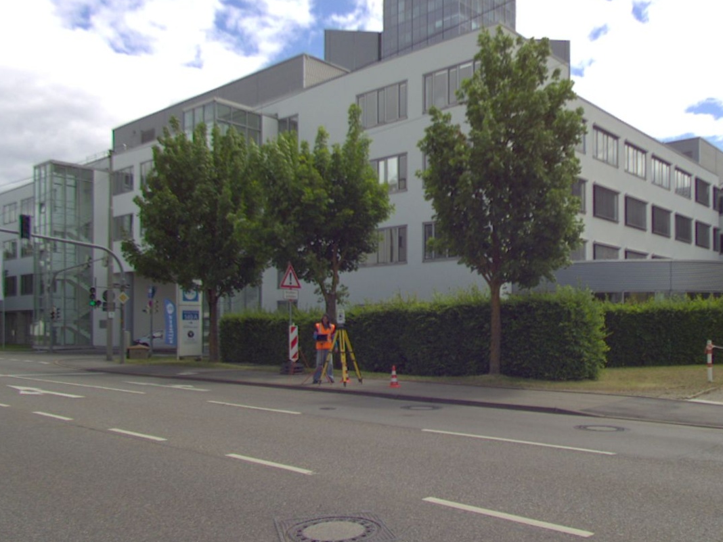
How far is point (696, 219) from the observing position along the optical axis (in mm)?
55158

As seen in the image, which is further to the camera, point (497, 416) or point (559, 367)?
point (559, 367)

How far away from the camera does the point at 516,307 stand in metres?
17.9

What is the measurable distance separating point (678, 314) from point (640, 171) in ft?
94.3

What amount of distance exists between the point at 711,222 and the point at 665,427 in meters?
55.4

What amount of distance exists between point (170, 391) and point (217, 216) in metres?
11.2

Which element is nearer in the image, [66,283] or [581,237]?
[581,237]

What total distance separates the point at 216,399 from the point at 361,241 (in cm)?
982

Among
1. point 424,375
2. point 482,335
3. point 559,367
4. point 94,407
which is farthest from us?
point 424,375

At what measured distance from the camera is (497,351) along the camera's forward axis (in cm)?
1717

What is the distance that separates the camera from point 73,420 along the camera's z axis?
35.7 feet

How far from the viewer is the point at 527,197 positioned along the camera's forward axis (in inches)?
619

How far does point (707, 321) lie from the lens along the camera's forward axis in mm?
22228

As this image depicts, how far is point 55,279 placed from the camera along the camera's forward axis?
55968 mm

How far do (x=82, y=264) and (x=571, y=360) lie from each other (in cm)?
5101

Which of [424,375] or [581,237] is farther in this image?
[424,375]

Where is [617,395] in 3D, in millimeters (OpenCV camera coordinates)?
(5385, 2528, 13569)

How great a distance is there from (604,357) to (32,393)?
13.8 metres

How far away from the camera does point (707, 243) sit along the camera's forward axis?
2256 inches

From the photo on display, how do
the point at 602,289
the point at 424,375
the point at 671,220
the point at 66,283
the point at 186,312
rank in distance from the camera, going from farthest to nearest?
the point at 66,283 > the point at 671,220 > the point at 186,312 > the point at 602,289 > the point at 424,375

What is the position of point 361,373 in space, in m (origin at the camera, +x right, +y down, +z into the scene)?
(0.05, 2.95, 19.78)

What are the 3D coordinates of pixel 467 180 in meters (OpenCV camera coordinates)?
(2.43, -2.00, 15.31)

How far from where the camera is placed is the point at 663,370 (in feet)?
66.7
